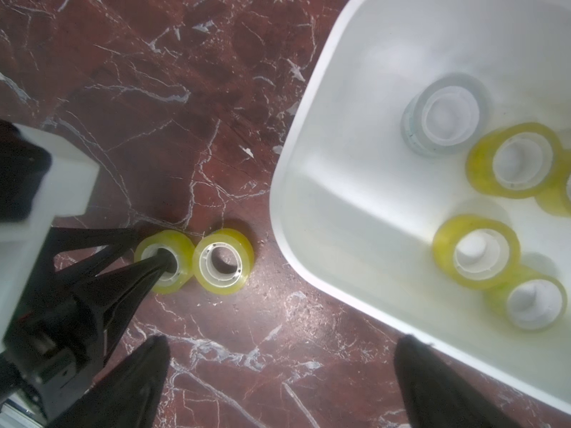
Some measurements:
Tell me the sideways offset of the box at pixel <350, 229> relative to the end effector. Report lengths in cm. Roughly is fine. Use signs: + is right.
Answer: 5
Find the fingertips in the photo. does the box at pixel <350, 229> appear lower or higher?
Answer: higher
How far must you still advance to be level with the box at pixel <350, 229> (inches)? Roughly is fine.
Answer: 4
